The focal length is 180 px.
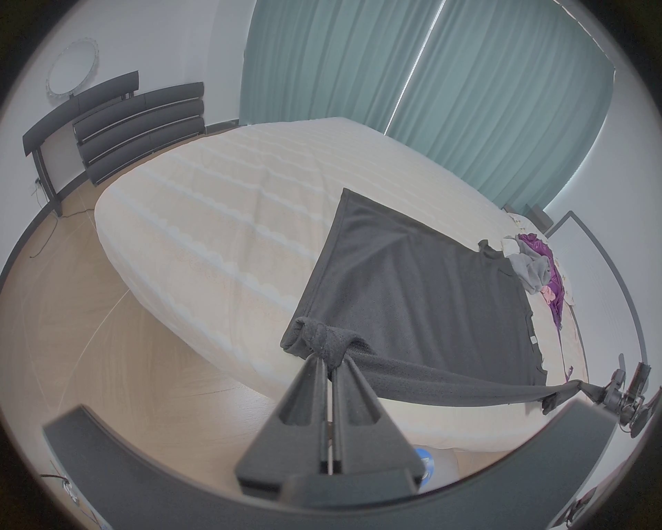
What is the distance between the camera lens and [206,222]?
0.224 m

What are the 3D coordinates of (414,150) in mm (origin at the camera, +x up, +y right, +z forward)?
(774, 573, 1021)

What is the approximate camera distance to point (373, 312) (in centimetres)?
21.3

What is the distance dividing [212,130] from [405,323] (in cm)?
228.2

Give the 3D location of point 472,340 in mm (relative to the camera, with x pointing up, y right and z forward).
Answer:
(-121, 227, 224)

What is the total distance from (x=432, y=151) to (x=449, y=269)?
1454 millimetres

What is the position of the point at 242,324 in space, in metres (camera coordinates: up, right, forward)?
(-0.063, -0.092, 0.170)

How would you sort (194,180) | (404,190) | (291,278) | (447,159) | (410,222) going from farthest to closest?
(447,159) → (404,190) → (410,222) → (194,180) → (291,278)

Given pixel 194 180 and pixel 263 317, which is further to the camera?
pixel 194 180

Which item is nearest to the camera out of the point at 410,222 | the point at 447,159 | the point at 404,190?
the point at 410,222

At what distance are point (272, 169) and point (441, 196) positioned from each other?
0.582 metres

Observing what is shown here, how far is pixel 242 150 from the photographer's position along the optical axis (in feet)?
1.243

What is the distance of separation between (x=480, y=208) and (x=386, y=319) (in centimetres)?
93.9

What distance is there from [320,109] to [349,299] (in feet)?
6.040

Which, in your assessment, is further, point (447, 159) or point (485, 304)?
point (447, 159)

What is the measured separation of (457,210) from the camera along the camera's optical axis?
54.4cm

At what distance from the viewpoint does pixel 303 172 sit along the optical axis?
1.229 feet

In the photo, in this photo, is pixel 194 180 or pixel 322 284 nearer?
pixel 322 284

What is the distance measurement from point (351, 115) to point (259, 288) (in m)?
1.725

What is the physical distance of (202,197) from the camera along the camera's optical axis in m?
0.248

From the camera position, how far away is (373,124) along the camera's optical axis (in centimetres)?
125.7

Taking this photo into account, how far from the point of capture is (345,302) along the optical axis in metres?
0.212

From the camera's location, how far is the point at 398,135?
1.237 meters
